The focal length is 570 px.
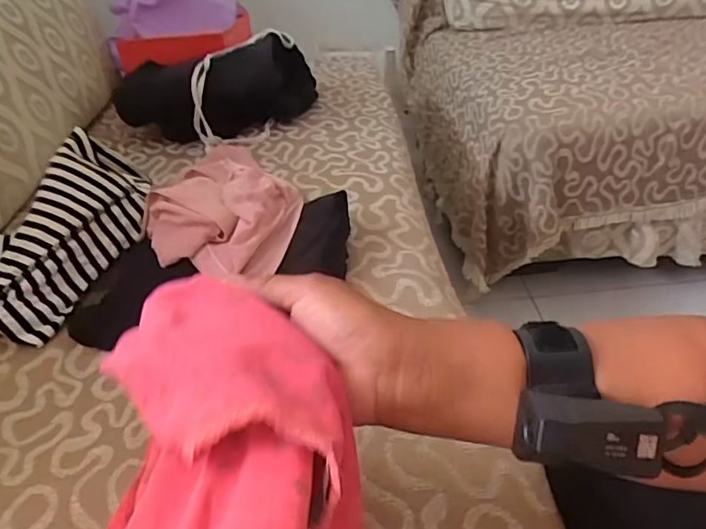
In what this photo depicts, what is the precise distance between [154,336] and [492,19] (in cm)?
117.7

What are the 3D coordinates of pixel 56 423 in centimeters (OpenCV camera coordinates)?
(-24.5, 13.2, 48.4)

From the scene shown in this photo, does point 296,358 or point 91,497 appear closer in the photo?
point 296,358

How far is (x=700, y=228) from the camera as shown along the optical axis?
1085 millimetres

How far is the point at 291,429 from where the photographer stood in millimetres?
256

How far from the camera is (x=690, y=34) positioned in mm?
1198

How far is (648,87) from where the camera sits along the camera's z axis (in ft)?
3.23

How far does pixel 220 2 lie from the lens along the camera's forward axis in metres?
1.07

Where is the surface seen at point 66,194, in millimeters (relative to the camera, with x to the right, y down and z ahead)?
(-306, -75, 625)

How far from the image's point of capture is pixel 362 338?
0.31 meters

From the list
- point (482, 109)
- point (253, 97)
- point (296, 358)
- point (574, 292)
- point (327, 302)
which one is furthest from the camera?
point (574, 292)

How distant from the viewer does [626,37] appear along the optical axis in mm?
1195

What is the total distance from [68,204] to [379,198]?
0.36 meters

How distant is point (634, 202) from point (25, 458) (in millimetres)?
1006

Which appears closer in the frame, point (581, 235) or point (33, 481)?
point (33, 481)

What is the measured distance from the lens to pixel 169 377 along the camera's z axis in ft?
0.97

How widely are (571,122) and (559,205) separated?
15.2 centimetres

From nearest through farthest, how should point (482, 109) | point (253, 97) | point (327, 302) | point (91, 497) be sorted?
point (327, 302), point (91, 497), point (253, 97), point (482, 109)

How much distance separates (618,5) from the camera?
127.6 centimetres

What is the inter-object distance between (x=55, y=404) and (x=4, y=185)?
1.205ft

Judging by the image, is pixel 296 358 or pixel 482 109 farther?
pixel 482 109

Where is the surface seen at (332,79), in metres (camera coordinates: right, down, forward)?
(-0.039, -0.351, 1.085)

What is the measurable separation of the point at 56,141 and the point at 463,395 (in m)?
0.78
